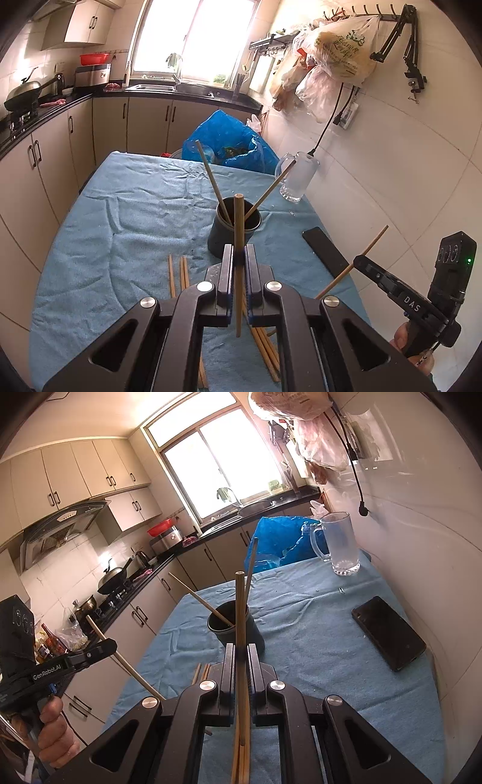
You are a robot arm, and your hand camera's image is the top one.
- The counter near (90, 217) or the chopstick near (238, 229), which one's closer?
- The chopstick
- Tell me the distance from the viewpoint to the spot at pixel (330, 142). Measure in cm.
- Approx. 68.2 cm
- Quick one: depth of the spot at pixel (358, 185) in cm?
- Approx. 54.5 cm
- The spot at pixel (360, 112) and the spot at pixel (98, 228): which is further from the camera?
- The spot at pixel (360, 112)
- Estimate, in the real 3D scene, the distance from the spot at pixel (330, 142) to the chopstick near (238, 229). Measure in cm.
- Approx. 73.8 cm
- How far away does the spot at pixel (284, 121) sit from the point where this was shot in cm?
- Approx. 104.3 cm
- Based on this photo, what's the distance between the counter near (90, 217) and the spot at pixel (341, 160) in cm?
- Approx. 81.0 cm
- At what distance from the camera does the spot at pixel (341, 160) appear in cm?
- Approx. 62.4 cm
